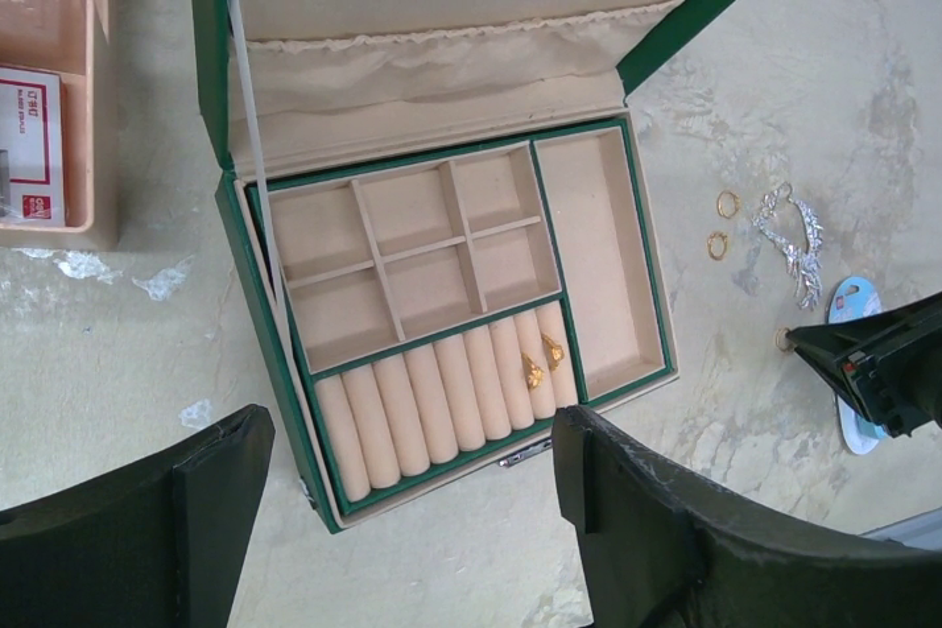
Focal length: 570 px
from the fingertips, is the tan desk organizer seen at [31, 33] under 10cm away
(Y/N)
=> N
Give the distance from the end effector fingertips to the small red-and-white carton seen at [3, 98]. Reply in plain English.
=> The small red-and-white carton seen at [3, 98] is 23.1cm away.
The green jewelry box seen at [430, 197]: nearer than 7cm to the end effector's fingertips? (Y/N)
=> N
